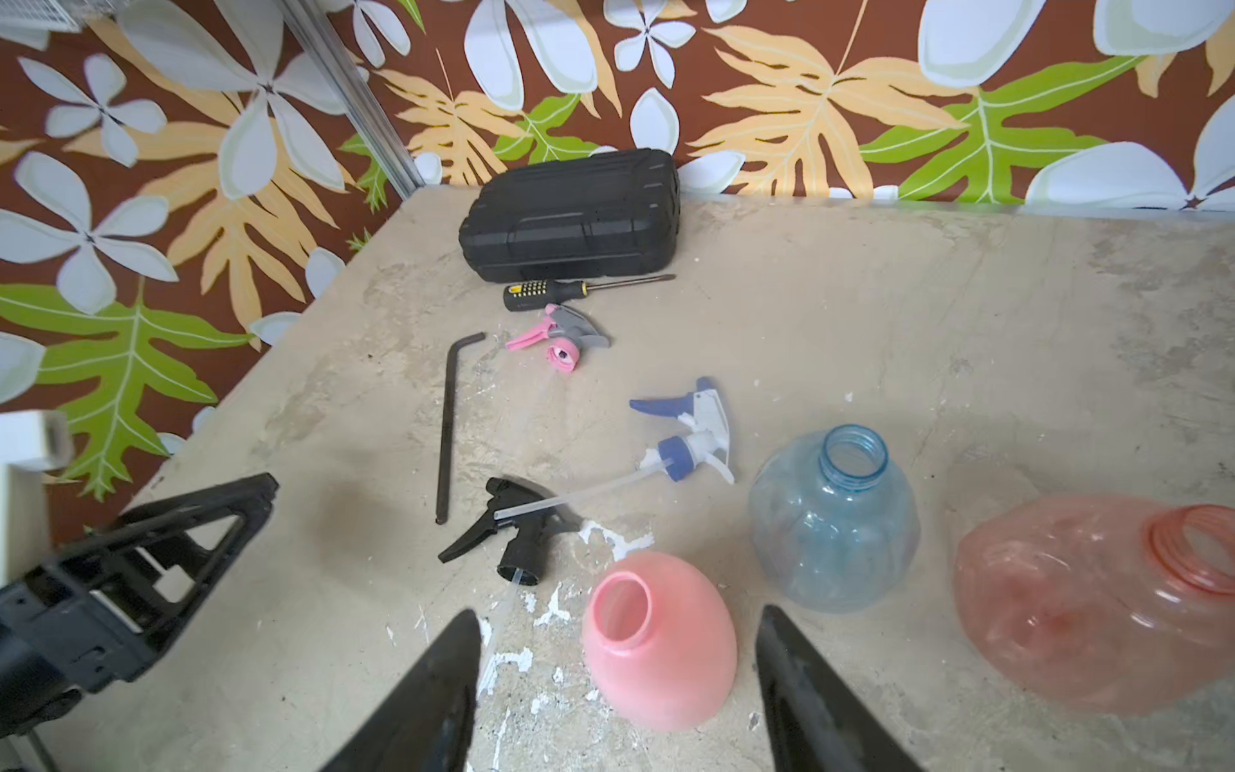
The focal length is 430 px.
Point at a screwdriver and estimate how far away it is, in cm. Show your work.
Pixel: (529, 296)
Endpoints: (503, 299), (674, 277)
Span in pixels = sqrt((674 - 503)^2 + (299 - 277)^2) = 172 px
Real span: about 19.1 cm
Distance from the camera = focal length * real span / span in pixels = 430 * 19.1 / 172 = 47.8 cm
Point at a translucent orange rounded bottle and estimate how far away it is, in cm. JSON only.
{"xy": [1091, 583], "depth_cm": 18.5}
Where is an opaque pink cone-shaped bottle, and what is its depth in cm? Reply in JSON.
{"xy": [658, 625], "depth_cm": 17.3}
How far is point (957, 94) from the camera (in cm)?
39.0
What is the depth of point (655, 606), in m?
0.173
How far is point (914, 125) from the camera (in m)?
0.421
